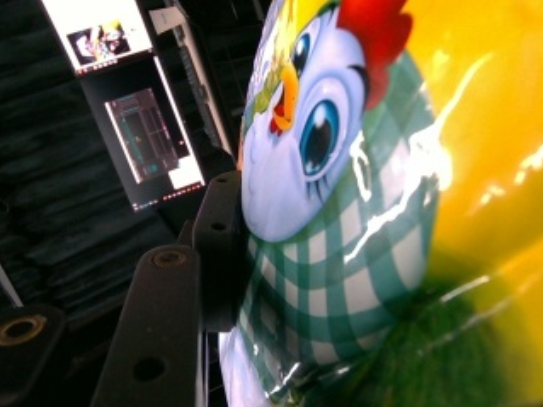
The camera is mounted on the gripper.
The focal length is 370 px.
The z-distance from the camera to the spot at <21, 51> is 2.03 m.
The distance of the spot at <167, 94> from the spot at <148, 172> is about 0.38 m.
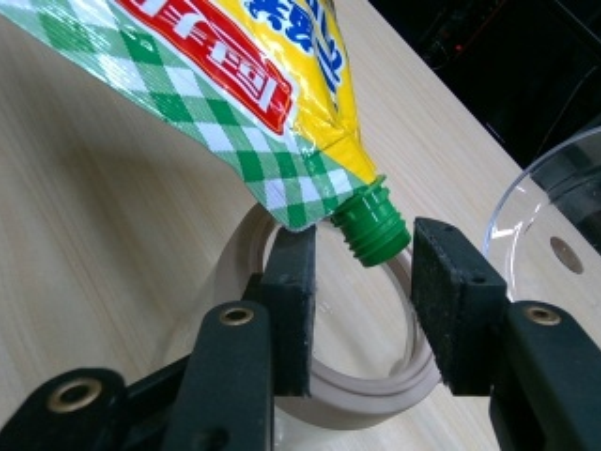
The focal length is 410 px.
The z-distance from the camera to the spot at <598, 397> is 0.05 m.
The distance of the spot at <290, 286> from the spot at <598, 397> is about 0.05 m.
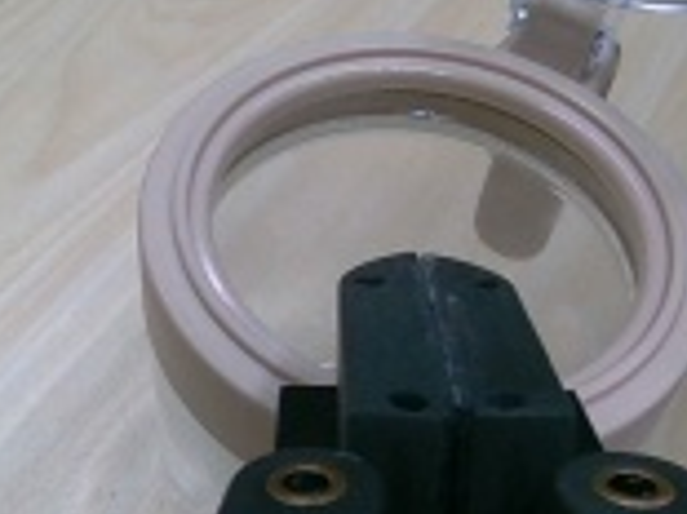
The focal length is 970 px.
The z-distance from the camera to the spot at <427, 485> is 0.08 m.
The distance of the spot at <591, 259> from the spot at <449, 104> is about 0.04 m.
